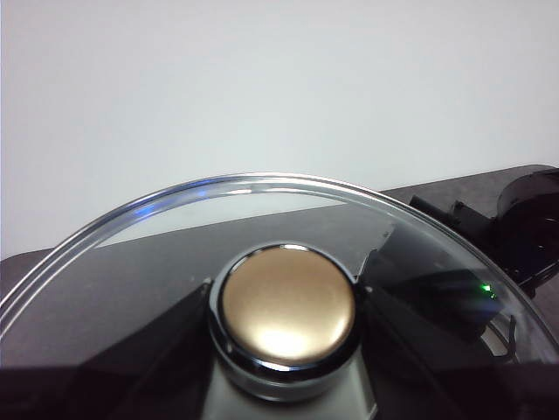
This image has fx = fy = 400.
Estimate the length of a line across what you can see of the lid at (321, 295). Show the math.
Real size ≈ 23.0 cm
Edge pixels: (7, 294), (525, 297)
Apparent size = √((525 − 7)² + (297 − 294)²) = 518 px
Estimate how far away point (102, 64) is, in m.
0.661
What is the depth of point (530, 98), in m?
0.968
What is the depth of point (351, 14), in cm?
75.3
